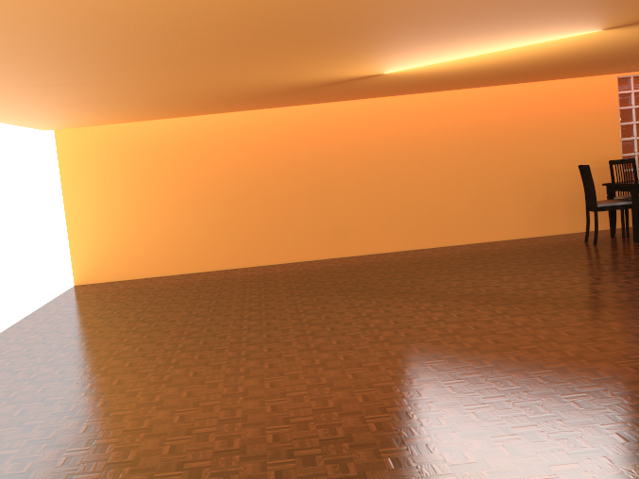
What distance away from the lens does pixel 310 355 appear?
4.80 metres

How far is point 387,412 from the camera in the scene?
3.58 m

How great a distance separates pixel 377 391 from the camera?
3914mm

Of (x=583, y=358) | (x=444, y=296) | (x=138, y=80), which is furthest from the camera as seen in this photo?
(x=444, y=296)

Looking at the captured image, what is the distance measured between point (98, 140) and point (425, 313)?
497 centimetres

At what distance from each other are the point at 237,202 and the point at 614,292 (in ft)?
15.4

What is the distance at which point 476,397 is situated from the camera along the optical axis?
3.68 metres

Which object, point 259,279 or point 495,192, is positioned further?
point 495,192

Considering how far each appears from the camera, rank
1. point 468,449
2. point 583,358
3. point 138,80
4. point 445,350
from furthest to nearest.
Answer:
point 138,80
point 445,350
point 583,358
point 468,449

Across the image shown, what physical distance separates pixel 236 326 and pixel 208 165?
3.78m

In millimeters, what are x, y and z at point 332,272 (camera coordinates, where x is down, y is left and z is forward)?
(332, -129, 8265)

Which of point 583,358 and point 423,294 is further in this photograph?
point 423,294

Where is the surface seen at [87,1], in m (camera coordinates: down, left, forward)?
(-0.81, 0.79, 2.85)

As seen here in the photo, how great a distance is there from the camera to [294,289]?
24.2 ft

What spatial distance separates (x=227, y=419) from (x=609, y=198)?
20.6 ft

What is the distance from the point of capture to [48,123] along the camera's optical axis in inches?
306

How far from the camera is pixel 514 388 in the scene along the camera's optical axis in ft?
12.3

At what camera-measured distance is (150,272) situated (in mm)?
9371

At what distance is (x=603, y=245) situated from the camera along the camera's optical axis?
27.4ft

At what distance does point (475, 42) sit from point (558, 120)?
187 inches

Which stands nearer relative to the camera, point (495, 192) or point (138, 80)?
point (138, 80)

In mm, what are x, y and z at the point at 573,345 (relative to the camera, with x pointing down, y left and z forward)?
(560, -1336, 4450)

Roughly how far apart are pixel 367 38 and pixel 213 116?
5042 mm
